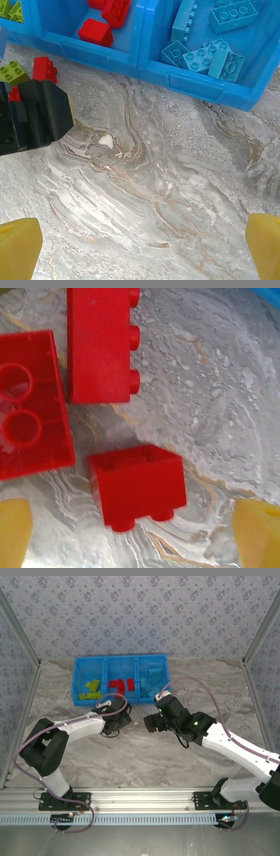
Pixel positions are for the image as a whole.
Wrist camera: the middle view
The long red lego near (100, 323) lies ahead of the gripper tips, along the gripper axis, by 23mm.
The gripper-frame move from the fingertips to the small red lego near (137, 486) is 2mm to the right, 8mm up and 4mm forward.
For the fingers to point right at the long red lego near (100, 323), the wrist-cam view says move up.
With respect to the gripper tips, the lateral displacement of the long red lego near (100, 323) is 10mm to the left.
